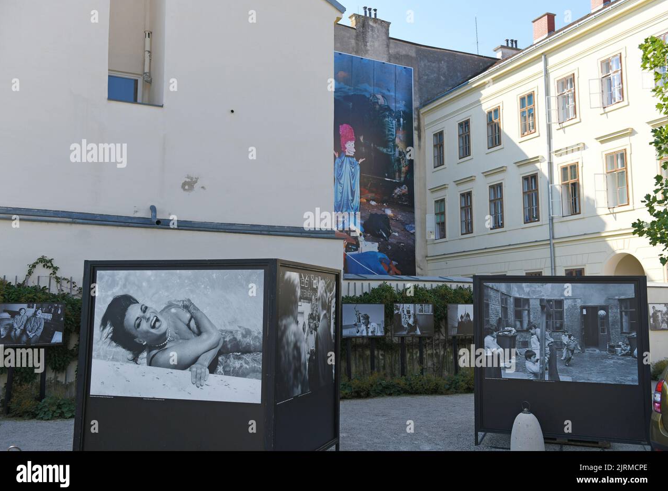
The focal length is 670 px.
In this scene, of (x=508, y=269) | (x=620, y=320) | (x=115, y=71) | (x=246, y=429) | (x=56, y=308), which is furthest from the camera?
(x=508, y=269)

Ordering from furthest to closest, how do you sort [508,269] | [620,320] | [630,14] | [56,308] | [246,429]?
[508,269]
[630,14]
[56,308]
[620,320]
[246,429]

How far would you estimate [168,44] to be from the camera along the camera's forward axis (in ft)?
52.1

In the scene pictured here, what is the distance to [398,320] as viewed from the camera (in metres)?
16.5

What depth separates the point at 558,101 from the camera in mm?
29588

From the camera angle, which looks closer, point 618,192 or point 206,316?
point 206,316

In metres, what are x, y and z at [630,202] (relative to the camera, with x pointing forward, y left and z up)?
(25.59, -11.37, 1.66)

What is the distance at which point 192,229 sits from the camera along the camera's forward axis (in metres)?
15.6

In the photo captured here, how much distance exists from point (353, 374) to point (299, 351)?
8.61 meters

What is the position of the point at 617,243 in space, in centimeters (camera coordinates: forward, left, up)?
(2618, -1112, 9)

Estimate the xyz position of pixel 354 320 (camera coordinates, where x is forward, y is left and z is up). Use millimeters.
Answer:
(15913, -484, -1801)

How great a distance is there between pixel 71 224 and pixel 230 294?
338 inches

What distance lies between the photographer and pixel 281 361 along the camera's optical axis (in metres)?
7.01

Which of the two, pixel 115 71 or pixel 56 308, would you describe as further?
pixel 115 71

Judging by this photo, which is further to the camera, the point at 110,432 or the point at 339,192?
the point at 339,192

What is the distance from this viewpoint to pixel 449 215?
36210mm

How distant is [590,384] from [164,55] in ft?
39.5

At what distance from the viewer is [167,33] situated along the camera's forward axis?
1593 centimetres

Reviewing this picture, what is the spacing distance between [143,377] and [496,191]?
2828 centimetres

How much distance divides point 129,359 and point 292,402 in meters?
1.85

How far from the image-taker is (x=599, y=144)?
2729 centimetres

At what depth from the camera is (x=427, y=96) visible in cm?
3809

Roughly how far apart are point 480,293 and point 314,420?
3.21 metres
